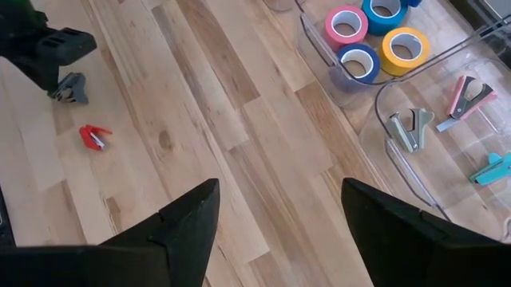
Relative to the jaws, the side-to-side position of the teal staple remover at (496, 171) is 27.0 cm to the right.
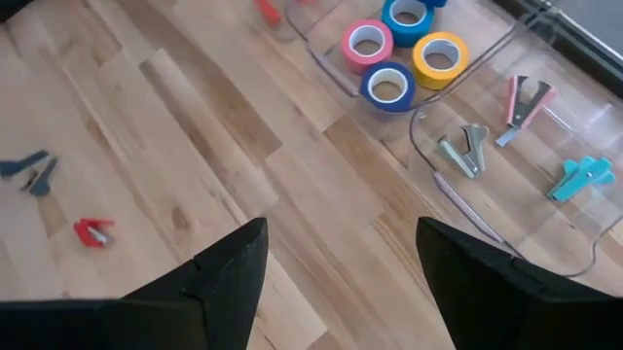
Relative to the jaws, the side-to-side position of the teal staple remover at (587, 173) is 25.1 cm to the right.
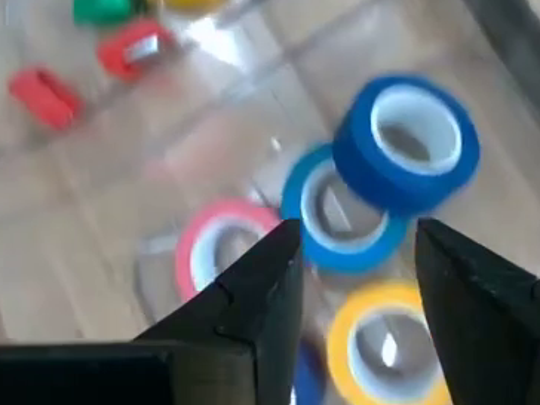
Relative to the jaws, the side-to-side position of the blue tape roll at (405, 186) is 2.4 cm to the right.
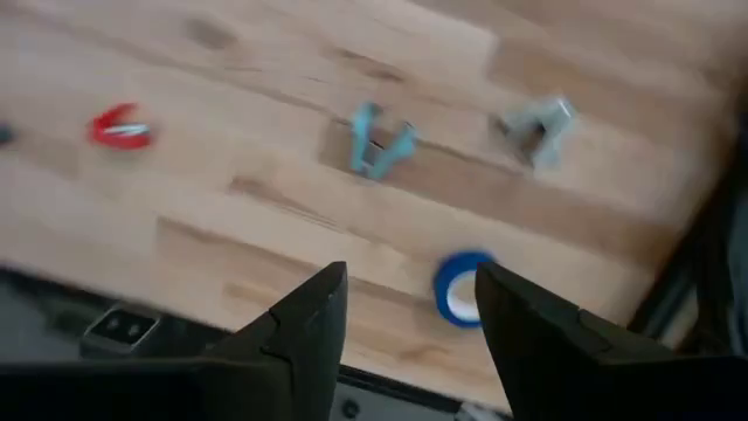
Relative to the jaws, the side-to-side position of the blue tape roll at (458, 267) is 5.7 cm to the right.
